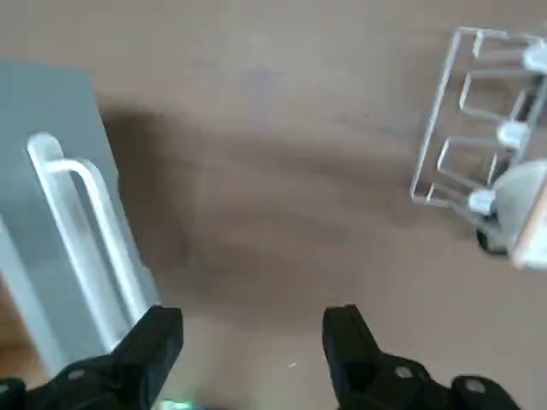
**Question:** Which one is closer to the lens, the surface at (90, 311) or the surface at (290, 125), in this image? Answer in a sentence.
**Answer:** In the comparison between the surface at (90, 311) and the surface at (290, 125), the closer to the camera is the surface at (90, 311).

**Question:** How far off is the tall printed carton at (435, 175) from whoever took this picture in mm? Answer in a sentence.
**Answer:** There isn't a tall printed carton in this view.

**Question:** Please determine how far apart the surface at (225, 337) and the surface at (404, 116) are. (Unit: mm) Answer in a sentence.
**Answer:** The segment joining the surface at (225, 337) and the surface at (404, 116) has a length of 474mm.

